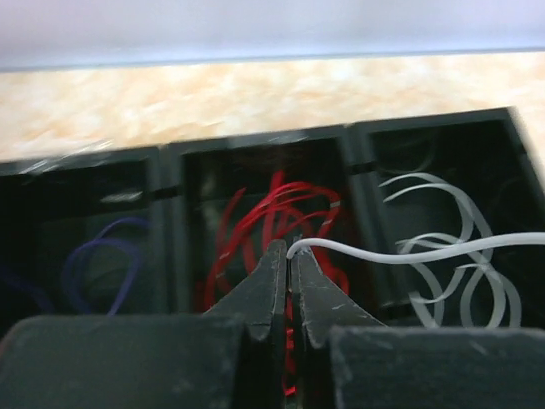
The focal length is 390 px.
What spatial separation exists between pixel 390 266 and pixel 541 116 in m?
0.269

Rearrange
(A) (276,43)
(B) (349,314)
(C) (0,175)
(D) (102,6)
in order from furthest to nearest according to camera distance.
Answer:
(A) (276,43), (D) (102,6), (C) (0,175), (B) (349,314)

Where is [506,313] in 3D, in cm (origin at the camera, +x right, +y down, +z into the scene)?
(17.2, 8.0, 27.8)

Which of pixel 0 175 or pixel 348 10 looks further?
pixel 348 10

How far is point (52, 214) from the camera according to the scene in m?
0.291

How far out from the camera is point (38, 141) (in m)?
0.334

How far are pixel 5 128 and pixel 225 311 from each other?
347 mm

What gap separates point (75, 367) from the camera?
0.032m

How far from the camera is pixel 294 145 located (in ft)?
0.832

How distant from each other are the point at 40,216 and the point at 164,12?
197 mm

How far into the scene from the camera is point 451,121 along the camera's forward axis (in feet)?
0.854

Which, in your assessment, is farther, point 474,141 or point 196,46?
point 196,46

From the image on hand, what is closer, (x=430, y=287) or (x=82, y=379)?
(x=82, y=379)

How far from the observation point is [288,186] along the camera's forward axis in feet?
0.954

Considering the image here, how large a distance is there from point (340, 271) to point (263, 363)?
217 millimetres

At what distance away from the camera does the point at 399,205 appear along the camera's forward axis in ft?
1.041

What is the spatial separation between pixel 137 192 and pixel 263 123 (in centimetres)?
12.9

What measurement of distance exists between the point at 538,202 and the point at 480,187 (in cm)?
5.6

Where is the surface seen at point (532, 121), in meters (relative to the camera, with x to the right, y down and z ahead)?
(0.250, -0.080, 0.362)

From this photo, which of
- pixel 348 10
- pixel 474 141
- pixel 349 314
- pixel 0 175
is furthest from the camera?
pixel 348 10

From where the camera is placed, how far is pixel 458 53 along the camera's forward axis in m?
0.393

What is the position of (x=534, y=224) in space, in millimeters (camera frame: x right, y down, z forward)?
(173, 13, 249)

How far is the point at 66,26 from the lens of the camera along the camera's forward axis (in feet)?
1.121
